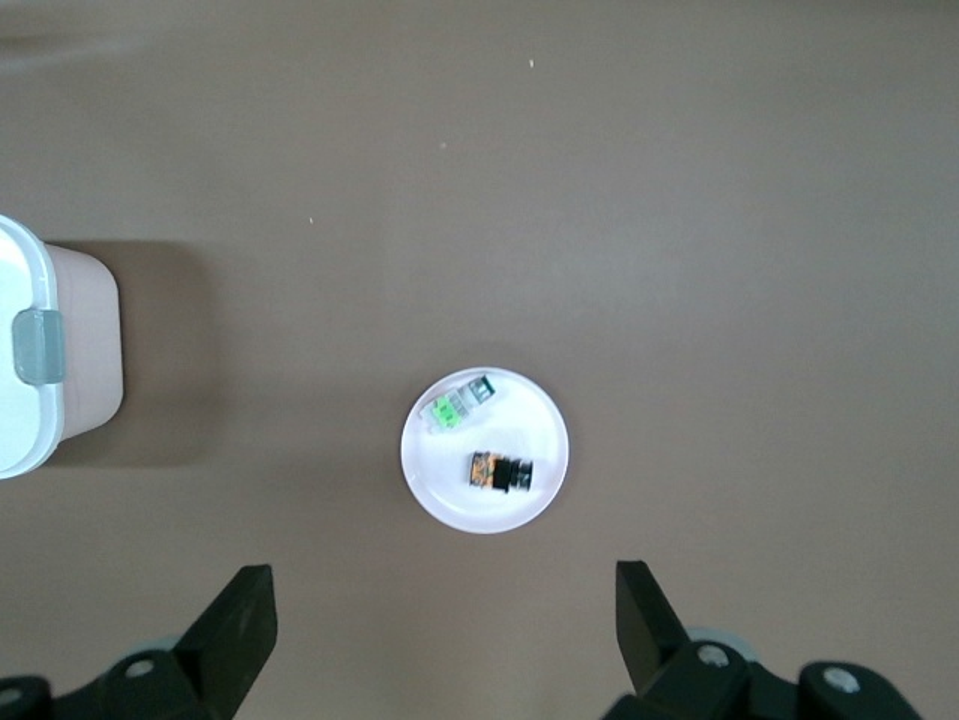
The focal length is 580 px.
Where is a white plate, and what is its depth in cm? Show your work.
Location: (520, 423)
Endpoints: (402, 450), (568, 450)
Size in the image = 568 - 402 = 166 px
Real size ~ 18.5 cm
Distance from the camera = focal length * real size / size in the image = 580 * 18.5 / 166 = 64.6 cm
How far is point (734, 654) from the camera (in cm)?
10.5
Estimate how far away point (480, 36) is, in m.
0.622
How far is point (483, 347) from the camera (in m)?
0.649
